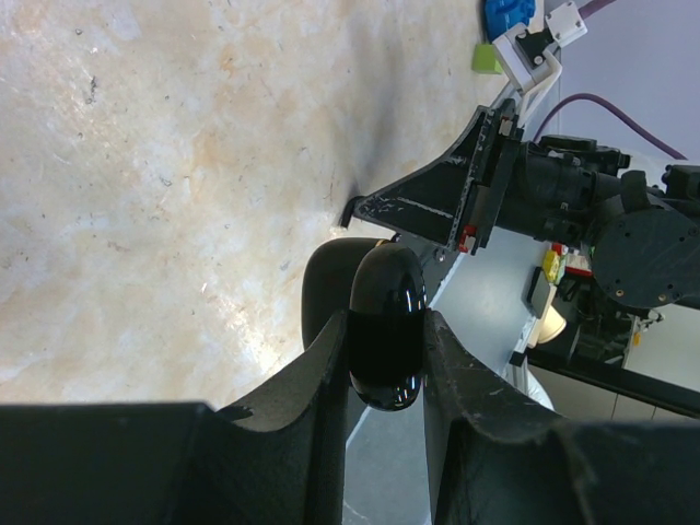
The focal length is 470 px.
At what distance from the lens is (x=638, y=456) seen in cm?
3.0

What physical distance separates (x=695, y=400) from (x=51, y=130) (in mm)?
4663

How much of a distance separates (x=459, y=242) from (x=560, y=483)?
30.3cm

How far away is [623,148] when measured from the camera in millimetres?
755

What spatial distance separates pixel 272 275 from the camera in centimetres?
32.1

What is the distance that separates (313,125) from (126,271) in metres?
0.15

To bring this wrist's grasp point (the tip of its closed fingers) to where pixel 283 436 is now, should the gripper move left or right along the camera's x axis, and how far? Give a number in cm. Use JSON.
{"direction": "left", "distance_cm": 2.0}

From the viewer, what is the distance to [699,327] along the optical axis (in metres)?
4.66

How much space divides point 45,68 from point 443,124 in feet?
1.15

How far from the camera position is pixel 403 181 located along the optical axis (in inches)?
13.61

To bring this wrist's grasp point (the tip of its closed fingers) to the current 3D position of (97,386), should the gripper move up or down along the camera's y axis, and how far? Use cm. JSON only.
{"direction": "down", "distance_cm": 4.1}

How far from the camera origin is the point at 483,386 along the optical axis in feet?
0.29

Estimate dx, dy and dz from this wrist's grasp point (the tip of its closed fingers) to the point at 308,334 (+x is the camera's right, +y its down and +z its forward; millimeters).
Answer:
(-26, 6, 20)

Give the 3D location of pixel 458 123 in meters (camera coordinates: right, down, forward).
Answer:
(0.116, -0.148, 0.492)

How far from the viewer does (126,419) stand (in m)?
0.04

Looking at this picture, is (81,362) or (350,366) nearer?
(350,366)

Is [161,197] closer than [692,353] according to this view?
Yes

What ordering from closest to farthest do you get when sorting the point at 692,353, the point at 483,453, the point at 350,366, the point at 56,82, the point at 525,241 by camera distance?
the point at 483,453 → the point at 350,366 → the point at 56,82 → the point at 525,241 → the point at 692,353

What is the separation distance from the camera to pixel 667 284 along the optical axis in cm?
24.4

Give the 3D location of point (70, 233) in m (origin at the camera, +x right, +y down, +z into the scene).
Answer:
(-0.120, -0.013, 0.213)

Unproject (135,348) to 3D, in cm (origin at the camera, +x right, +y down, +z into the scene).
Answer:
(-11.0, 4.4, 25.2)

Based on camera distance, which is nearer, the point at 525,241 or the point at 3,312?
the point at 3,312

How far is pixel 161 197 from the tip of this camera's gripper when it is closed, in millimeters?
151

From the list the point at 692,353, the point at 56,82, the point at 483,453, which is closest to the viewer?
the point at 483,453

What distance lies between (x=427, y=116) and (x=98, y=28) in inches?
11.57

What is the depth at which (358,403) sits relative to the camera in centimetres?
44.4

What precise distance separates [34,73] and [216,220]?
0.351 feet
